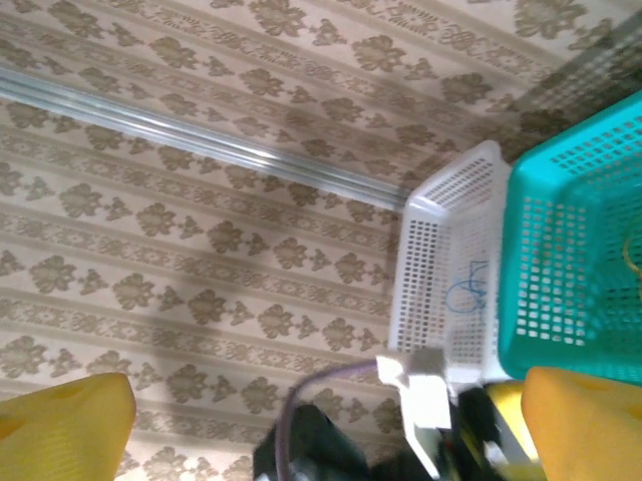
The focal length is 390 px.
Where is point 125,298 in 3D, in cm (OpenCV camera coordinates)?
(-36.1, 10.6, 70.9)

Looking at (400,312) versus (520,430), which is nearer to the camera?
(520,430)

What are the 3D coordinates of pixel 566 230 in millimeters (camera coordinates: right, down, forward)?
(291, -11, 467)

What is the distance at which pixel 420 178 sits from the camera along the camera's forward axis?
0.826 metres

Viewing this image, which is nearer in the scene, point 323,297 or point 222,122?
point 222,122

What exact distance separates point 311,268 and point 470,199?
13.37 inches

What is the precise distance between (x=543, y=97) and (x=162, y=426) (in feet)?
2.623

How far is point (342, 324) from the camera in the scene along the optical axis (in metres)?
0.815

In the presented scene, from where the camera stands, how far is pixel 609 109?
1.214ft

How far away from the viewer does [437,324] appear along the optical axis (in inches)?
27.84

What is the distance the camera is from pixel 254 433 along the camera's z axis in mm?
724

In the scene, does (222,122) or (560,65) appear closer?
(560,65)

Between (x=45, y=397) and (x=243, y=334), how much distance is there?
2.300ft

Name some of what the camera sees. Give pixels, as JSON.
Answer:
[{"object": "blue cable", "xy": [466, 291]}]

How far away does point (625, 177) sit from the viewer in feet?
1.404

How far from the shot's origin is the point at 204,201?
78.5cm

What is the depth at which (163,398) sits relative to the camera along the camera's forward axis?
27.27 inches

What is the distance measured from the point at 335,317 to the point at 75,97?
0.652 meters
